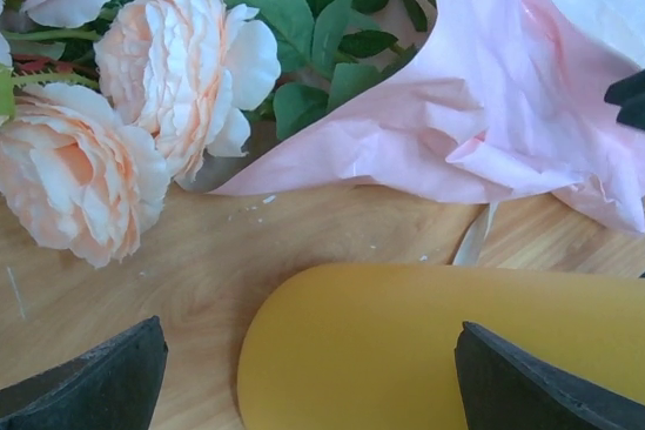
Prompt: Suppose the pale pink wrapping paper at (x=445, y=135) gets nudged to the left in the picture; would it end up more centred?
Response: yes

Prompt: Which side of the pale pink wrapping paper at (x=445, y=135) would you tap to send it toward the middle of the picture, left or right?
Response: right

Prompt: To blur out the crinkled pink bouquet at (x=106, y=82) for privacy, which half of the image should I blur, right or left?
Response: left

